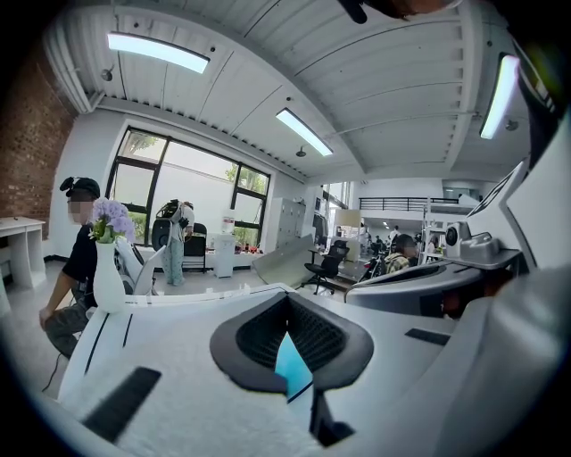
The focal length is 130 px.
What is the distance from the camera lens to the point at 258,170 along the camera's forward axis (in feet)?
11.34

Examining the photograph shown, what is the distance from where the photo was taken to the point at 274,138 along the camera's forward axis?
2.48 metres

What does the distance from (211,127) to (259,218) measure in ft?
8.05

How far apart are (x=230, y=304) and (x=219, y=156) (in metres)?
3.24

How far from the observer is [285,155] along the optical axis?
3.13m

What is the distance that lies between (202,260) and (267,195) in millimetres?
2300

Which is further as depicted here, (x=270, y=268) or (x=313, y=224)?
(x=313, y=224)

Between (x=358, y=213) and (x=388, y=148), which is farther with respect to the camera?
(x=358, y=213)

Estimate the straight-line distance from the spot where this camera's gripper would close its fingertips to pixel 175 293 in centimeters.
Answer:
224.5

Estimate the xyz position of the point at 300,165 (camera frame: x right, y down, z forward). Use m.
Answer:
(0.411, -1.686, 3.551)

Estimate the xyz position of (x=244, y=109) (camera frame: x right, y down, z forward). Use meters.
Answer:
(-0.646, -1.865, 1.704)

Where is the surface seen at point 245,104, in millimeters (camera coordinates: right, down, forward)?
(-609, -1866, 1612)

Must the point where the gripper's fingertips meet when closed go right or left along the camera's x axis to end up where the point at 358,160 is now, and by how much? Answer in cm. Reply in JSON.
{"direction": "right", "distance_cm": 151.8}

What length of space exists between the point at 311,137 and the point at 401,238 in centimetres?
180.1

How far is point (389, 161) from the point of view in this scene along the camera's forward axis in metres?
2.35

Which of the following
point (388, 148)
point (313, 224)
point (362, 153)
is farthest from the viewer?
point (313, 224)

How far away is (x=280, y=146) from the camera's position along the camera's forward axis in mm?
2746

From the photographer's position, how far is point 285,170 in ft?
11.79

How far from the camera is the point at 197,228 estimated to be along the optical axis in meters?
2.29

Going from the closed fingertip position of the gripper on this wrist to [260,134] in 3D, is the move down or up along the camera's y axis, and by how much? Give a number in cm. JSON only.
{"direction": "up", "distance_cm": 188.5}

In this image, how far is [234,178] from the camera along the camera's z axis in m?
3.05

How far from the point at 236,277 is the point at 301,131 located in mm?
2818

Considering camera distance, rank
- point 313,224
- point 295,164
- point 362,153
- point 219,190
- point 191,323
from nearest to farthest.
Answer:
point 191,323 → point 362,153 → point 219,190 → point 295,164 → point 313,224

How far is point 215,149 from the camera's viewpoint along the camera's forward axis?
250.4cm

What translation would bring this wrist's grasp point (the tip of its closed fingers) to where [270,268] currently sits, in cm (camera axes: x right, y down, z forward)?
(-31.0, 81.6, 258.2)

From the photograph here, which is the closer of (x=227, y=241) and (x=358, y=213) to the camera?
(x=227, y=241)

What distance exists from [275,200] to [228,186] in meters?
1.19
